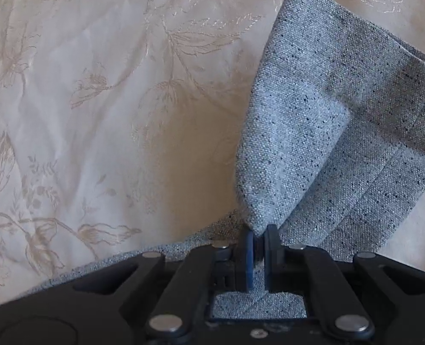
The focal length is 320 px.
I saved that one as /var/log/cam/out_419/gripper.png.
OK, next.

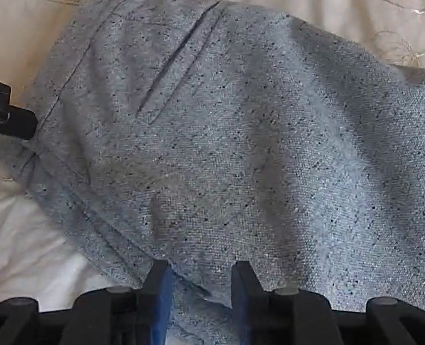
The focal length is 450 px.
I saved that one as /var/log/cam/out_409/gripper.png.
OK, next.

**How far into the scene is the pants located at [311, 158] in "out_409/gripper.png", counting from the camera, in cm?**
Approximately 22.4 centimetres.

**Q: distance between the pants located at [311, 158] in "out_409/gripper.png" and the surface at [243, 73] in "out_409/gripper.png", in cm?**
That's roughly 6.8 centimetres.

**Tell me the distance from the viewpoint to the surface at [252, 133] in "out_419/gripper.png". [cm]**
Estimated at 13.7 centimetres.

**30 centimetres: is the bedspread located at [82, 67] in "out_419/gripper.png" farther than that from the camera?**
nope

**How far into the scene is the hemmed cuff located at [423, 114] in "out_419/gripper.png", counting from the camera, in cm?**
12.9 centimetres or so.

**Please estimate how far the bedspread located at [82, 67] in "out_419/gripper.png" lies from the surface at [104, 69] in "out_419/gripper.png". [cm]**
roughly 2.8 centimetres

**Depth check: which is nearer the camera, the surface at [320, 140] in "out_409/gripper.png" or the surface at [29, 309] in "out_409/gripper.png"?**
Pretty sure it's the surface at [29, 309] in "out_409/gripper.png".

